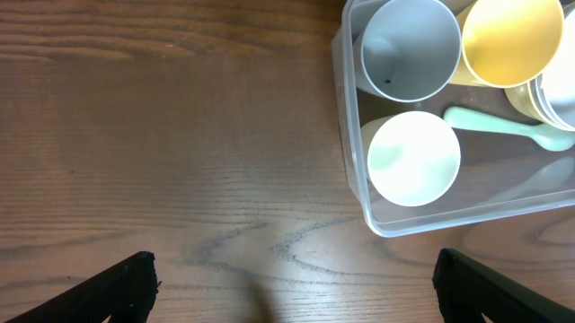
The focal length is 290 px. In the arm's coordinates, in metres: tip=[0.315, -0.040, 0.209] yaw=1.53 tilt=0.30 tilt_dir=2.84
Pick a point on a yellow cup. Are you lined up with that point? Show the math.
Yellow cup: pixel (512, 28)
Going straight down, the gripper lands at: (272, 159)
Offset right in the picture ≈ 0.192 m
Offset up in the picture ≈ 0.120 m
Picture right, in the arm's axes = (cos(yaw), sin(yaw)) = (cos(1.53), sin(1.53)) = (0.041, 0.999)
Picture up, in the arm's axes = (-sin(yaw), cos(yaw)) = (-0.999, 0.041)
Move = offset right · picture right + offset up · picture up = 0.192 · (0.041, 0.999) + 0.120 · (-0.999, 0.041) = (-0.112, 0.197) m
New position = tip + move = (0.315, -0.040) + (-0.112, 0.197) = (0.203, 0.157) m
Distance to move = √((-0.112)² + 0.197²) = 0.227 m
Lined up (within 0.02 m)? 0.227 ≥ 0.02, so no
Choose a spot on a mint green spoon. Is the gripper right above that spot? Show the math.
Mint green spoon: pixel (555, 139)
Going straight down, the gripper lands at: (272, 159)
Offset right in the picture ≈ 0.303 m
Offset up in the picture ≈ 0.026 m
Picture right, in the arm's axes = (cos(yaw), sin(yaw)) = (cos(1.53), sin(1.53)) = (0.041, 0.999)
Picture up, in the arm's axes = (-sin(yaw), cos(yaw)) = (-0.999, 0.041)
Move = offset right · picture right + offset up · picture up = 0.303 · (0.041, 0.999) + 0.026 · (-0.999, 0.041) = (-0.014, 0.304) m
New position = tip + move = (0.315, -0.040) + (-0.014, 0.304) = (0.301, 0.264) m
Distance to move = √((-0.014)² + 0.304²) = 0.304 m
Lined up (within 0.02 m)? 0.304 ≥ 0.02, so no
